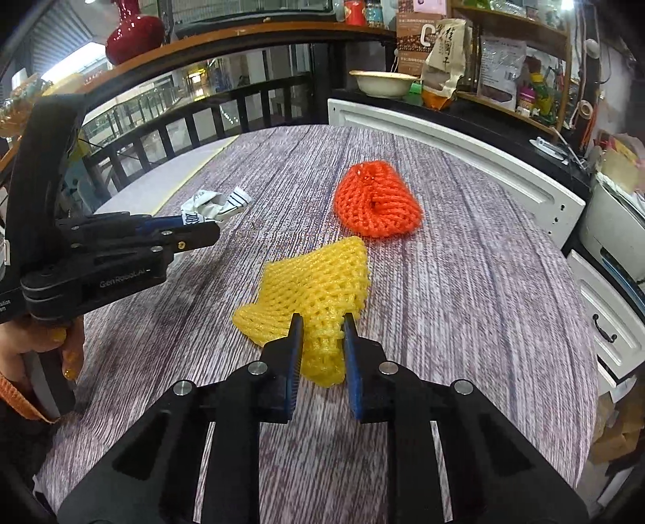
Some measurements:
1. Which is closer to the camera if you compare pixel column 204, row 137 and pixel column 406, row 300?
pixel column 406, row 300
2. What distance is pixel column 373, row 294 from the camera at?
~183 mm
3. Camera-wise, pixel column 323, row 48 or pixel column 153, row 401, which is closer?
pixel column 153, row 401
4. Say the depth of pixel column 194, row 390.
~64 mm
